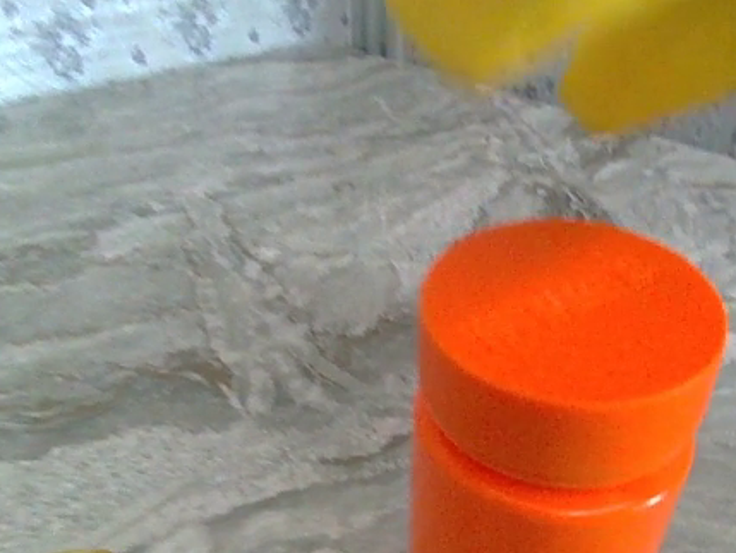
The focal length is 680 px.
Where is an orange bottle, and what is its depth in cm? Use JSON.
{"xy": [572, 340], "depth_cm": 10.4}
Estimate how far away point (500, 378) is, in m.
0.098
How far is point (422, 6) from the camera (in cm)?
7.0
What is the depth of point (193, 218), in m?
0.362
